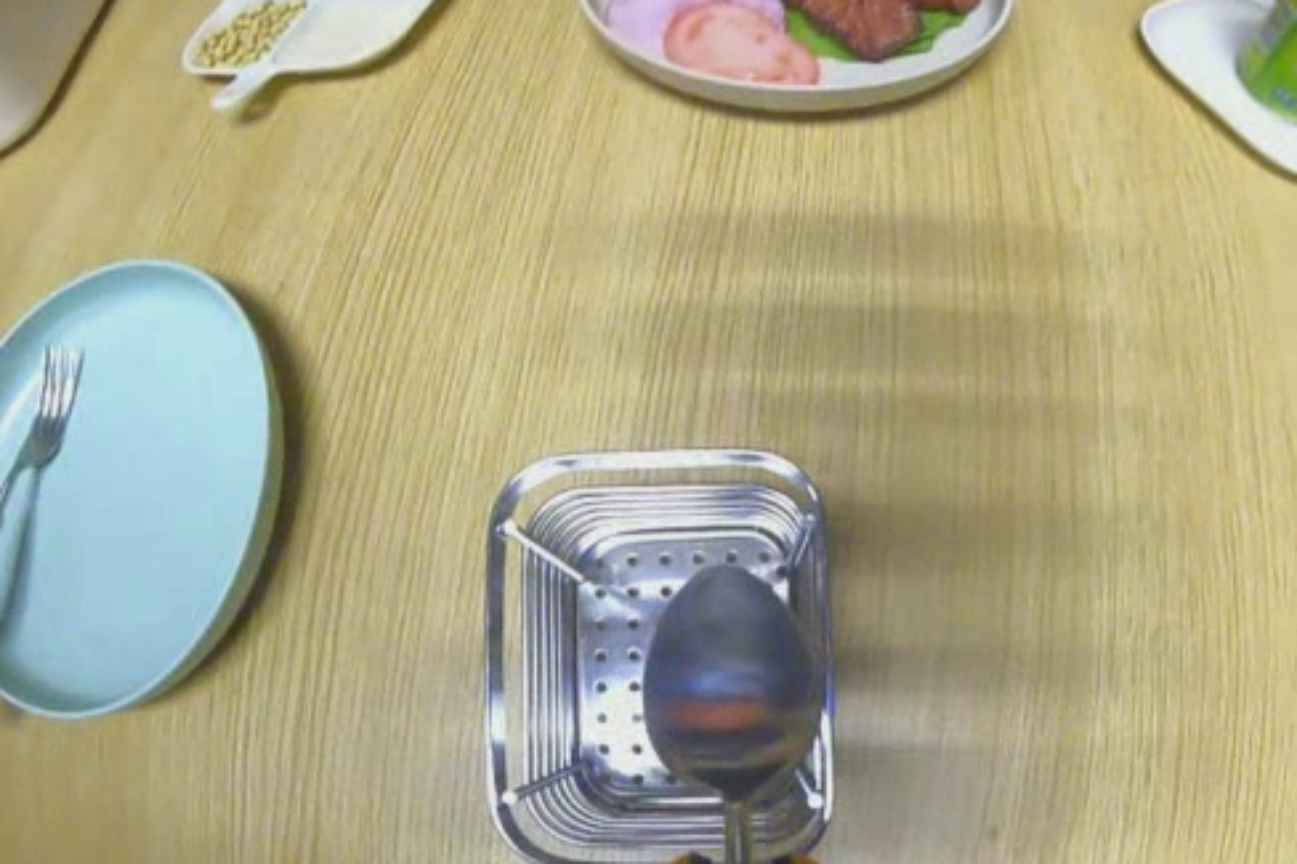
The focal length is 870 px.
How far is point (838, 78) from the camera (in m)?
0.34
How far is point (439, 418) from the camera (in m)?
0.31
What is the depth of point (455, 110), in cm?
34.8
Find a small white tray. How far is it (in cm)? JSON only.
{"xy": [1189, 25], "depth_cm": 34.4}
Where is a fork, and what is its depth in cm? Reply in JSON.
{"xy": [67, 357], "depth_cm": 31.0}
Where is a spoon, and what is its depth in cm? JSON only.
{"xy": [729, 703], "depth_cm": 14.6}
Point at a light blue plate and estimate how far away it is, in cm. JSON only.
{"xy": [139, 525], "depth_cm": 29.7}
